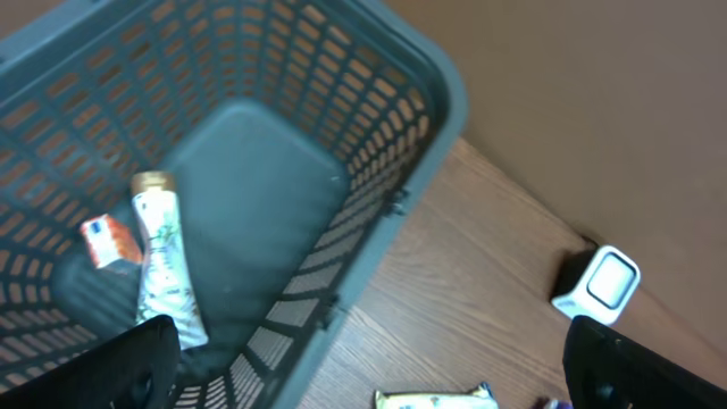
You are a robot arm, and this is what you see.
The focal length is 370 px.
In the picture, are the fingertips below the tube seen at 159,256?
Yes
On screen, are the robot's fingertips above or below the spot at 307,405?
Above
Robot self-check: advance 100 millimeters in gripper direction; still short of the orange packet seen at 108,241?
Yes
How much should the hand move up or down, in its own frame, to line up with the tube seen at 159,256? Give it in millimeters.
Down by 164 millimeters
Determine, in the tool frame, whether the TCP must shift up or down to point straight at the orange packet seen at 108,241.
Down
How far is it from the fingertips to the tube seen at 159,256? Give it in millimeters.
400 millimeters
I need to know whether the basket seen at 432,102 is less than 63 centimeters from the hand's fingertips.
Yes
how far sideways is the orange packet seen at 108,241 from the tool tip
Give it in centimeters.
Left by 26.9 centimeters
